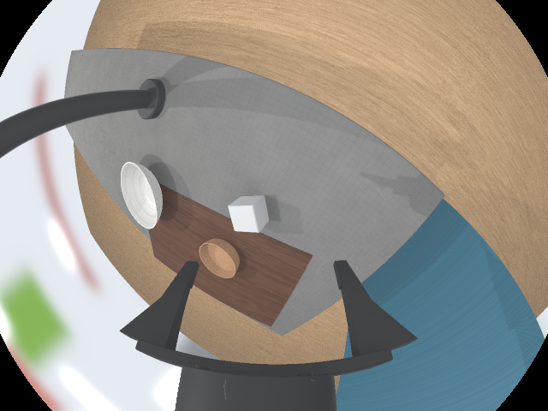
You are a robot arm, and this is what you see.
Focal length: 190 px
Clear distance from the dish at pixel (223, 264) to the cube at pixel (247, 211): 7.3 cm
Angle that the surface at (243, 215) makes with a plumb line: 90°
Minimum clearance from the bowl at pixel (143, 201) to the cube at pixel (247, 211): 18.1 cm
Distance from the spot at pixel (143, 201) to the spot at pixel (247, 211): 34.6 cm
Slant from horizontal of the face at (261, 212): 90°
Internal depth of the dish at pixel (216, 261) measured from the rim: 2.1 cm
